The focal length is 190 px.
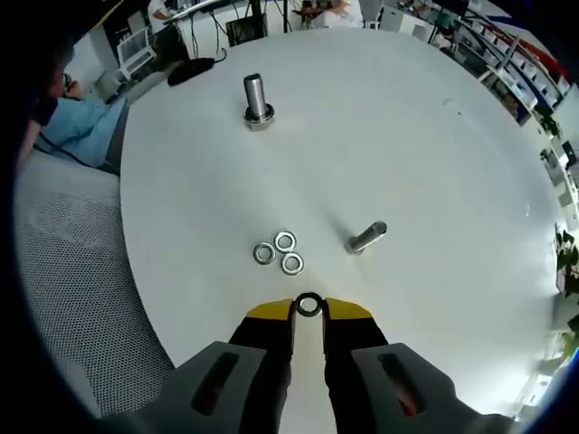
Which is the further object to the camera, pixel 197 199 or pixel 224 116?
pixel 224 116

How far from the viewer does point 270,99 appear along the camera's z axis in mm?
235

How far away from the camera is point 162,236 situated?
0.17m

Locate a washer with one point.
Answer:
(308, 305)

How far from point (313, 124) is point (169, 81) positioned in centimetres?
35.9

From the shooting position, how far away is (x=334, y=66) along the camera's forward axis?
278 mm

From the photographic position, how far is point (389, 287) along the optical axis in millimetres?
157

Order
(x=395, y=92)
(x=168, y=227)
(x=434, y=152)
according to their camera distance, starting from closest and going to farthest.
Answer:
(x=168, y=227) < (x=434, y=152) < (x=395, y=92)

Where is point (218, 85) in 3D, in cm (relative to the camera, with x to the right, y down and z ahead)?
(-15.1, -23.2, 25.6)

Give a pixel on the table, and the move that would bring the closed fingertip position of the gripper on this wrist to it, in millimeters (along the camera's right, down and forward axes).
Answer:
(434, 164), offset (165, -124, 77)

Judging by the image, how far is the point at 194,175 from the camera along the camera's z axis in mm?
193

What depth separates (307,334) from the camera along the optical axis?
144 millimetres

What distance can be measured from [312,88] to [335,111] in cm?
6.6

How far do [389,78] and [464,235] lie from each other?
314mm

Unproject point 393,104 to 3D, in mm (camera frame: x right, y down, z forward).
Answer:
(145, -178, 242)

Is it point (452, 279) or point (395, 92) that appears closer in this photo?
point (452, 279)

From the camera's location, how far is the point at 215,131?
0.21m

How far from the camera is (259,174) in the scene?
193mm

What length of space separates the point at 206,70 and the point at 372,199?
16.48 inches
